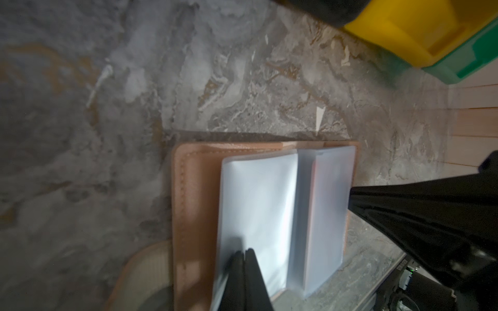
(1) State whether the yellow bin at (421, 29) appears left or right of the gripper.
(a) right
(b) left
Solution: a
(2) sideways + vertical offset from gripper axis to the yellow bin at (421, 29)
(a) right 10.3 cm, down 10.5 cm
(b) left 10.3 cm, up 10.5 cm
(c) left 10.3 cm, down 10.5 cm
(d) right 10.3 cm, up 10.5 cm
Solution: d
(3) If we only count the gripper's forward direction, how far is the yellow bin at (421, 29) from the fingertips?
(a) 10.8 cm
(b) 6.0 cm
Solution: b
